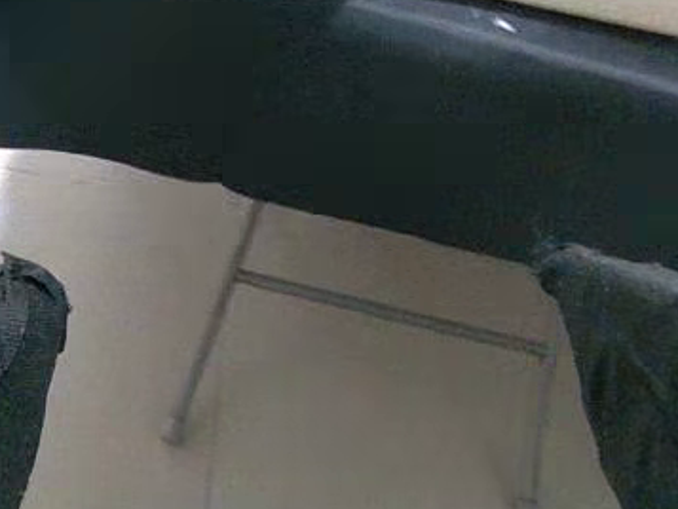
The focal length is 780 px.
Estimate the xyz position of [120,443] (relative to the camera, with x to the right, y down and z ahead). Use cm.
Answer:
(-24.0, 20.8, 84.3)

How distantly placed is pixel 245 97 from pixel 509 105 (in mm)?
108

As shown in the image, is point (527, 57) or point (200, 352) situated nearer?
point (527, 57)

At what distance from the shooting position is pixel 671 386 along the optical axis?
81 mm

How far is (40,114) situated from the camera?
13.20 inches

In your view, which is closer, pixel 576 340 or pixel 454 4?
pixel 576 340

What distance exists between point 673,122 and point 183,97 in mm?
199

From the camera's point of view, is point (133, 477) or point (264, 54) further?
point (133, 477)

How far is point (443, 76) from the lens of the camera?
1.021 feet

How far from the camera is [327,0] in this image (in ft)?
0.981

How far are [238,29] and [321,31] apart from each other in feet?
0.110

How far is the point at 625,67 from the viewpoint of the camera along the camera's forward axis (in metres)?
0.318

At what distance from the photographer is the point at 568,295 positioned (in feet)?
0.341

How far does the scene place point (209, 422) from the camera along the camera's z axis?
886 mm

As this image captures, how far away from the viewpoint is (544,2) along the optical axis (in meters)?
0.327

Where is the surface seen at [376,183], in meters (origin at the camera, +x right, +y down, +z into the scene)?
(0.016, -0.031, 0.347)

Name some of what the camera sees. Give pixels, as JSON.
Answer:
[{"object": "black cloth", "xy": [122, 44]}]

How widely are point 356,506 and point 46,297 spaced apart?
0.839m
